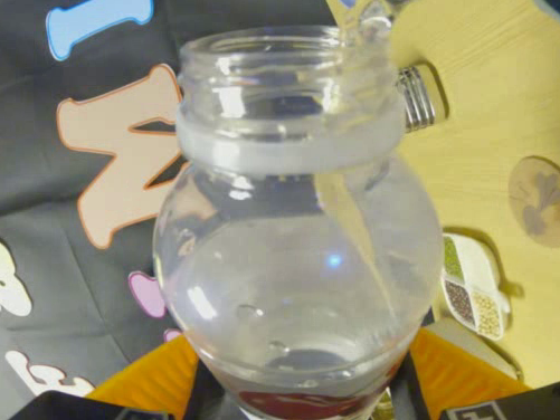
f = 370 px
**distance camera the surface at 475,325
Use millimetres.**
394 mm, roughly.

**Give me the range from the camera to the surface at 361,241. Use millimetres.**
The depth is 71 mm.

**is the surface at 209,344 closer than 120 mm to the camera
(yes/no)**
yes

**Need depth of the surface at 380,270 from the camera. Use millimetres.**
72 mm.

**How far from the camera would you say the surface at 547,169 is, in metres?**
It's about 0.226 m away.

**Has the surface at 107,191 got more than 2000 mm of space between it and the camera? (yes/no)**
no

